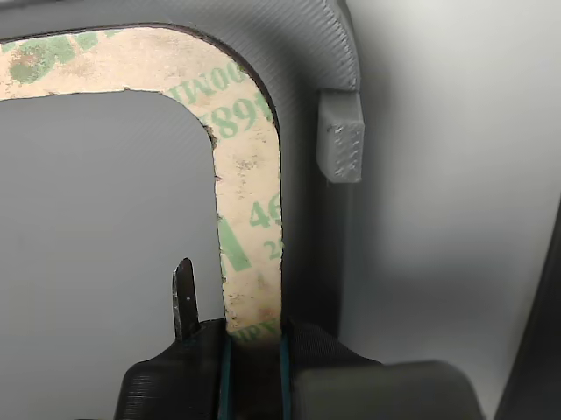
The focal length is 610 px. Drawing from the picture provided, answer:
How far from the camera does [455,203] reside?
0.195m

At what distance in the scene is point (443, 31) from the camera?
0.167 meters

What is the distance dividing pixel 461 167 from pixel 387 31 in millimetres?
51

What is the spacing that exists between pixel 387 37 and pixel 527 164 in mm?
63

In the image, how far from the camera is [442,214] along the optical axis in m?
0.198

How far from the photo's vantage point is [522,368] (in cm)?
22.9

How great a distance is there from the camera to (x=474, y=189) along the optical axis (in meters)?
0.192

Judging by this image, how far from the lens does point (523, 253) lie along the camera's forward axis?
20.3 centimetres

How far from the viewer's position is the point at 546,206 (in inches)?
7.61

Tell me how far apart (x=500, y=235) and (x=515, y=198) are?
15 millimetres

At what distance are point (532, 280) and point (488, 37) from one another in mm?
94

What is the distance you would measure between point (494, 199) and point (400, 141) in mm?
39

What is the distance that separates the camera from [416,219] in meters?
0.199

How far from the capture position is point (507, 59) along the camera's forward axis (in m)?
0.170

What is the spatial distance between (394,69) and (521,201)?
6.4 centimetres

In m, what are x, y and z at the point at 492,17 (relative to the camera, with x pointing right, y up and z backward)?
(0.061, 0.063, -0.163)

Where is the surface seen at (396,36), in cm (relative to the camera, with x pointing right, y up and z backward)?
(3.1, 5.6, -16.9)

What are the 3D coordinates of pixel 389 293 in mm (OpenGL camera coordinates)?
(36, -25, -215)
